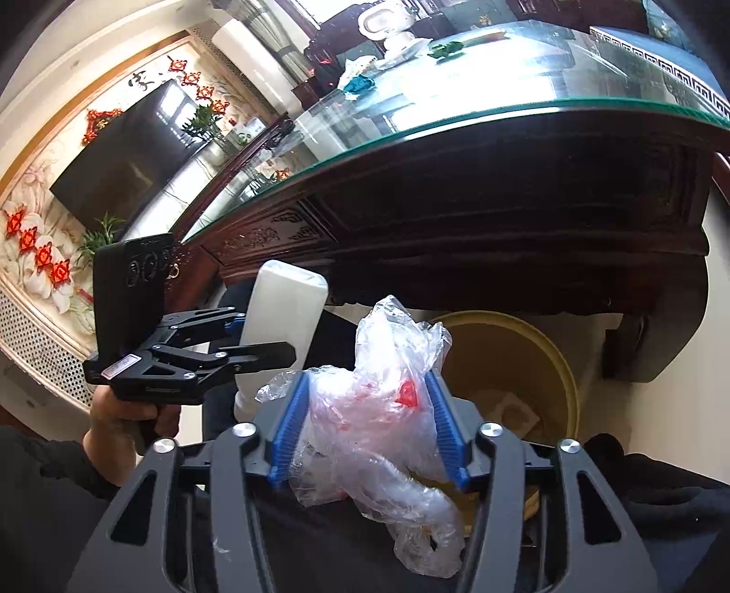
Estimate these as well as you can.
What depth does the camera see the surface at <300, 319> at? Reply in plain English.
The z-distance from the camera to the surface at <300, 319> is 18.3 centimetres.

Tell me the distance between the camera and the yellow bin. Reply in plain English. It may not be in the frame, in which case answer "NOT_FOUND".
The yellow bin appears at a camera distance of 25.4 centimetres.

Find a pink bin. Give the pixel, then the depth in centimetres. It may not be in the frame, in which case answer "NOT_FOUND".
NOT_FOUND

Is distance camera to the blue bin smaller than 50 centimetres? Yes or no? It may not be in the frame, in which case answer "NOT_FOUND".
NOT_FOUND

